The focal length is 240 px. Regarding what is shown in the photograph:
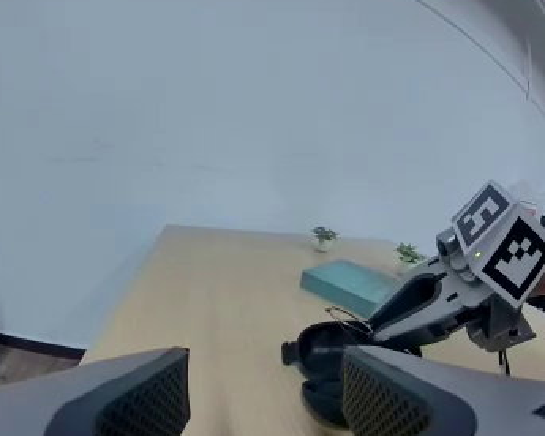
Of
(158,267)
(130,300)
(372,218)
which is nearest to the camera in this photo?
(130,300)

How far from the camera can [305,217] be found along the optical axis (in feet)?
3.38

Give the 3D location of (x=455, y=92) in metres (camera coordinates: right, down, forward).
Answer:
(1.094, -0.763, 1.142)

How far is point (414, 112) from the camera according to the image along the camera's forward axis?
1.08 meters

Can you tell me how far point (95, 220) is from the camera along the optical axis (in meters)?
0.81

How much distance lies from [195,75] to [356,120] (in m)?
0.70

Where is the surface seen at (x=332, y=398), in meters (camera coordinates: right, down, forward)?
(0.052, 0.152, 0.168)

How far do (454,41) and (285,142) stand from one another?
134.1 cm

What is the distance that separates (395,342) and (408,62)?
136.8cm

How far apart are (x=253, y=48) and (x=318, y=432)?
1.11 m

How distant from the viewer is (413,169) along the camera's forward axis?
1.14 meters

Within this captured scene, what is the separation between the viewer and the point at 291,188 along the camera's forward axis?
989 mm

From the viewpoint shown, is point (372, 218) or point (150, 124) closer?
point (150, 124)

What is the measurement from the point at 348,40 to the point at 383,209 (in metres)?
0.82

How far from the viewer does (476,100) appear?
1.20 m

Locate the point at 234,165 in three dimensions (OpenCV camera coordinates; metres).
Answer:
(-0.147, -0.207, 0.912)

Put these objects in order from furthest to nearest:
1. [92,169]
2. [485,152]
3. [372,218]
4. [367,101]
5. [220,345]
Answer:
[485,152] → [372,218] → [367,101] → [92,169] → [220,345]

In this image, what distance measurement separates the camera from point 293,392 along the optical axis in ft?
0.71

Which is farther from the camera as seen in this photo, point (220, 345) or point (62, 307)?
point (62, 307)

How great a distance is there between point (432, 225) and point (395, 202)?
0.35 metres

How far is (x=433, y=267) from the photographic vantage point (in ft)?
0.78

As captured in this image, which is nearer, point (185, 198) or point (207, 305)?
point (207, 305)

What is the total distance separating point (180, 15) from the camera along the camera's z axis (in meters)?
0.74
